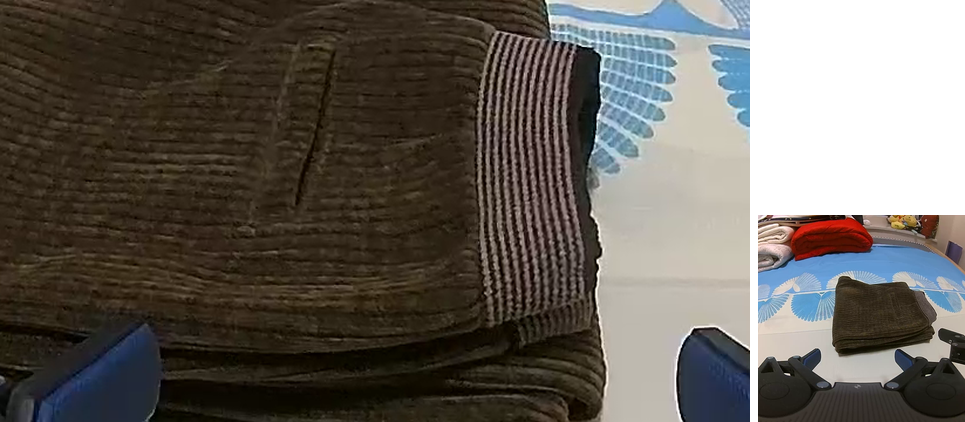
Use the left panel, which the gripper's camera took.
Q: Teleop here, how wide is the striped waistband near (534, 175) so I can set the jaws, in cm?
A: 4.2 cm
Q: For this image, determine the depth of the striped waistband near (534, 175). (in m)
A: 0.341 m
